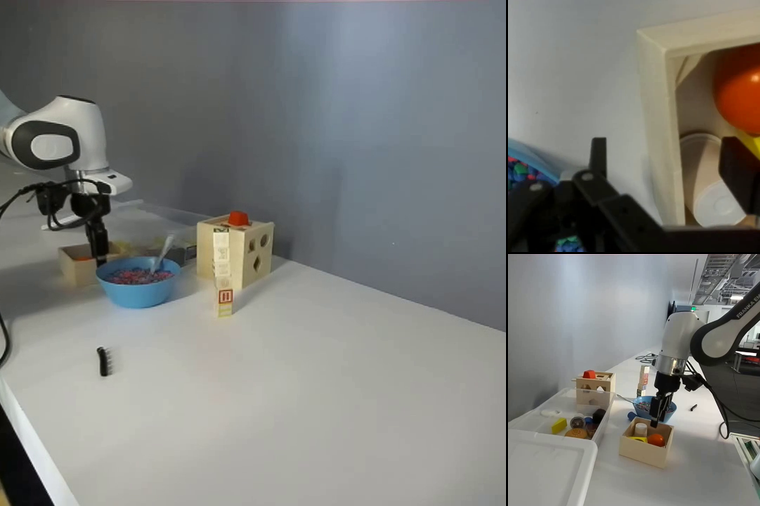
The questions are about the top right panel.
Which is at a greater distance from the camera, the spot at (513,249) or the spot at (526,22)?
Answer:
the spot at (526,22)
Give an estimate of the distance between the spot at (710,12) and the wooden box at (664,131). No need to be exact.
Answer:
3 inches
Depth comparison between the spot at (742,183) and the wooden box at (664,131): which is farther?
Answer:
the wooden box at (664,131)
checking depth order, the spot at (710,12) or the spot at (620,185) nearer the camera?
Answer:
the spot at (710,12)
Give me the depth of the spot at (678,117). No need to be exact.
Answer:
9 inches
